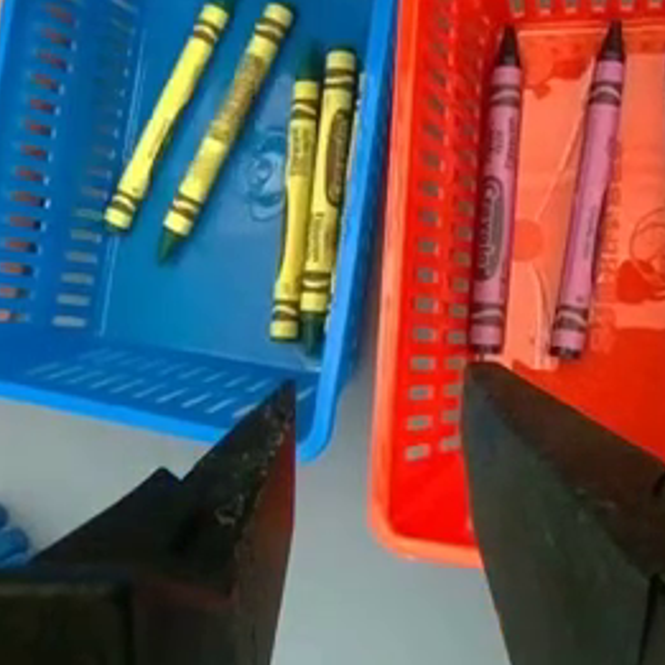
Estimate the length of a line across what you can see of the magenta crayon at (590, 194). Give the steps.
Physical size ≈ 9.1 cm
Opposite edges: (565, 358), (618, 21)
Apparent size = √((618 − 565)² + (358 − 21)²) = 341 px
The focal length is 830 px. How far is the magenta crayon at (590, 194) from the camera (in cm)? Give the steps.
Depth = focal length × physical size ÷ apparent size = 830 × 9.1 ÷ 341 = 22.1 cm
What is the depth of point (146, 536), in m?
0.062
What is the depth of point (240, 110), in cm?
25.6
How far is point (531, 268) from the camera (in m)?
0.225
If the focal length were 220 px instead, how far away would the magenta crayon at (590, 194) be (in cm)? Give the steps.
Depth = focal length × physical size ÷ apparent size = 220 × 9.1 ÷ 341 = 5.9 cm
